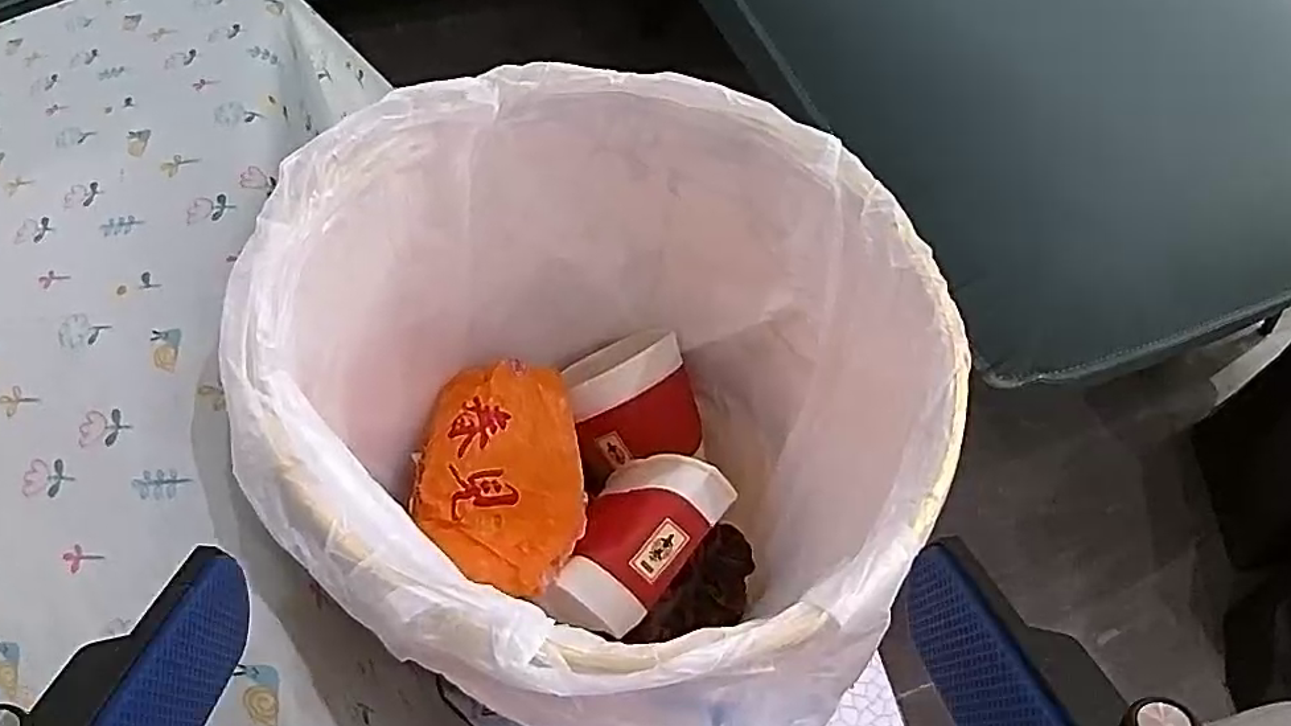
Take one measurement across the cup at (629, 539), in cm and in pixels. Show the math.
Real size ≈ 5.1 cm
Opposite edges: (588, 507), (676, 575)
Apparent size = √((676 − 588)² + (575 − 507)²) = 111 px
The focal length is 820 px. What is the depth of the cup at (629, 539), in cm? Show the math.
Depth = focal length × real size ÷ apparent size = 820 × 5.1 ÷ 111 = 37.7 cm
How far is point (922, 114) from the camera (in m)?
0.51
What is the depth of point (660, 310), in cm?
42.5
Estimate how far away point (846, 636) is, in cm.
21.0
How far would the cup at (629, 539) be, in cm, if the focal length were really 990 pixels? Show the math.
Depth = focal length × real size ÷ apparent size = 990 × 5.1 ÷ 111 = 45.5 cm
